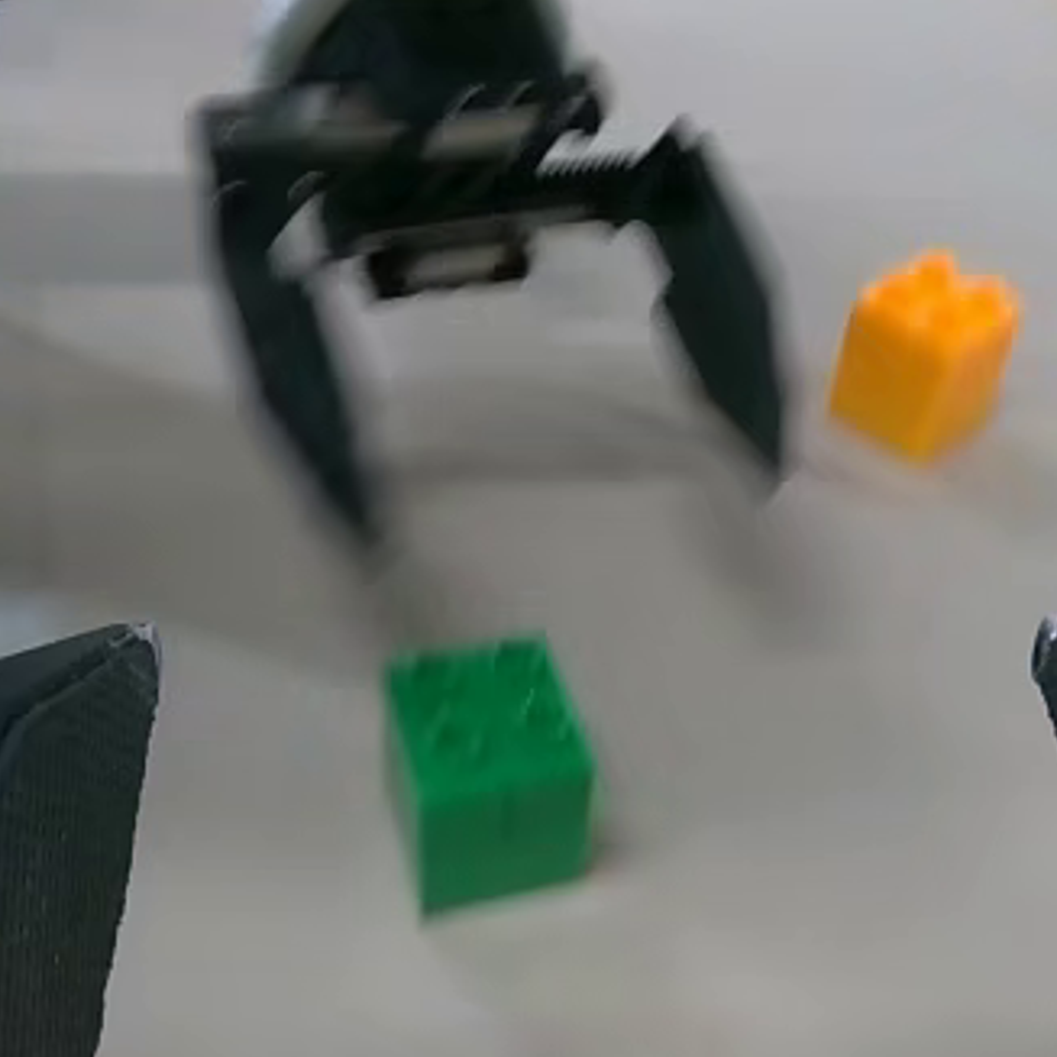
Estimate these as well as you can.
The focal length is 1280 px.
1. Width of the green cube greater than 0.05 m?
No.
2. the depth at the green cube in meters? Use a full sentence.
From the viewpoint of this photo, the green cube is 0.206 m away.
